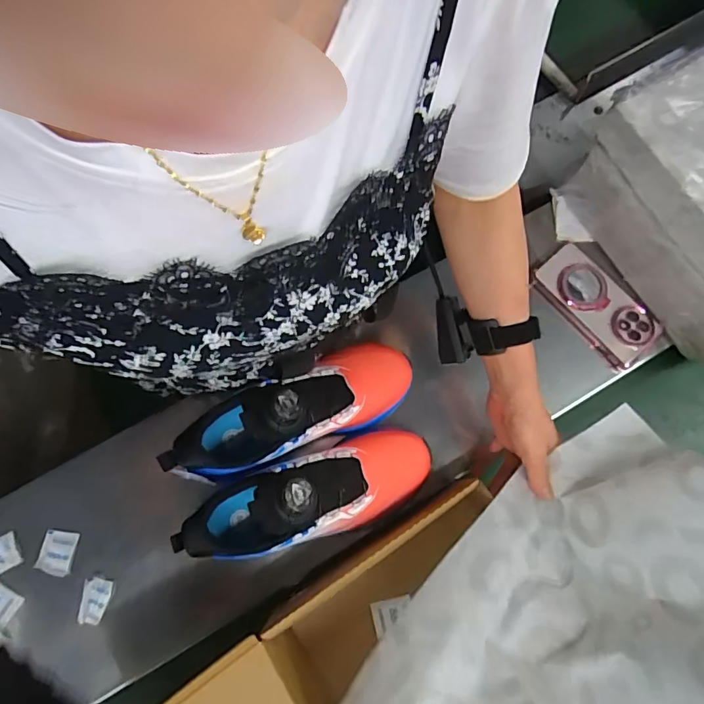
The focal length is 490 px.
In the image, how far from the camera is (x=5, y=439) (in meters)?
0.77

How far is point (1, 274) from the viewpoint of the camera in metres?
0.22

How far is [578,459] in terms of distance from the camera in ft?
1.54

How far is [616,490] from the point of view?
1.409 feet

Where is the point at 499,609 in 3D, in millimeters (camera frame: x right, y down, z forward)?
(132, 231, 439)

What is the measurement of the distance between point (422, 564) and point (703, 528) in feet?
0.94

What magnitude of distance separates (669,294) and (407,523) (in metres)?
0.40

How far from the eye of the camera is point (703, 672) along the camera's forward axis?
1.125ft

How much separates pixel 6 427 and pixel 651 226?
949mm

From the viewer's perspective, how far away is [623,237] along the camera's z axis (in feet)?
1.90

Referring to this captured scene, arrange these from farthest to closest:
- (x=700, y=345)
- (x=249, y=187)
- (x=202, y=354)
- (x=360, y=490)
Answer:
(x=700, y=345)
(x=360, y=490)
(x=202, y=354)
(x=249, y=187)

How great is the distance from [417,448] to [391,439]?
0.098ft

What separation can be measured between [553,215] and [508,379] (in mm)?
288

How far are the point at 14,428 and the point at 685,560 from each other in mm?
906

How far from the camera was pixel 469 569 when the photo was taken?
1.417 feet

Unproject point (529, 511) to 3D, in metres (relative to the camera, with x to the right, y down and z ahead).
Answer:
(0.172, 0.154, 0.474)

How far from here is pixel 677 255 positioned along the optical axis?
0.53 m

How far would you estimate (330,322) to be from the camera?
33.7 cm

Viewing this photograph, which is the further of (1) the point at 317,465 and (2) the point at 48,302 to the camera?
(1) the point at 317,465

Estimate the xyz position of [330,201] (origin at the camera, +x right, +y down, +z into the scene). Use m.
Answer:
(-0.011, -0.077, 0.251)

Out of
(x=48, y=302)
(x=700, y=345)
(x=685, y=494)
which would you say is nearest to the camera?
(x=48, y=302)

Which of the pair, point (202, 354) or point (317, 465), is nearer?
point (202, 354)

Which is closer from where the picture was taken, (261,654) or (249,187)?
(249,187)
